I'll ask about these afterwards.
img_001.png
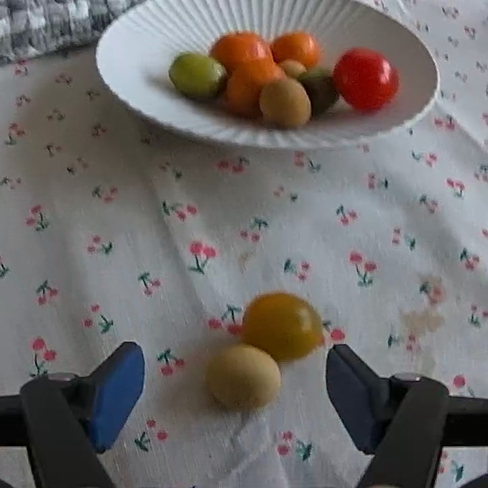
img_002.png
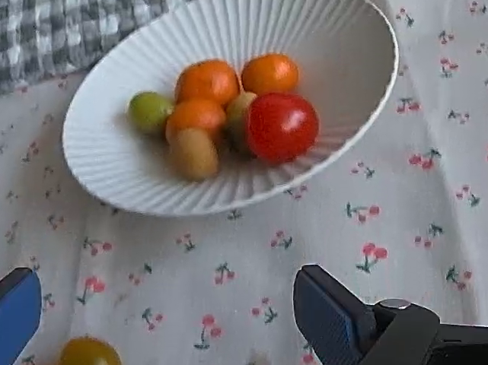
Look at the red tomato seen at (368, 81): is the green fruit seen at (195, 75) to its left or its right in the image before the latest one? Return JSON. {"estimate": "left"}
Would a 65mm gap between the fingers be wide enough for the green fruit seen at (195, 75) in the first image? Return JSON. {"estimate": true}
